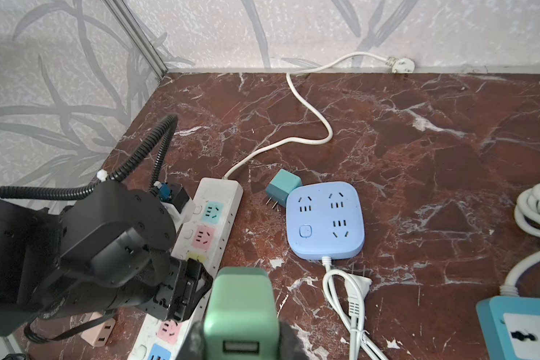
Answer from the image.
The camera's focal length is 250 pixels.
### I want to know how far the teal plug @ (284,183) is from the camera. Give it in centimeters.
Roughly 38.8 cm.

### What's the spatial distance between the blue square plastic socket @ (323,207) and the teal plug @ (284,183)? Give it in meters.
approx 0.073 m

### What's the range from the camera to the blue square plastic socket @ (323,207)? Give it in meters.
Somewhere near 0.341 m.

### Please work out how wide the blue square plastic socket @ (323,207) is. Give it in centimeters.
Something like 9.8 cm.

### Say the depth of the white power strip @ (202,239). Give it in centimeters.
Maybe 39.0 cm.

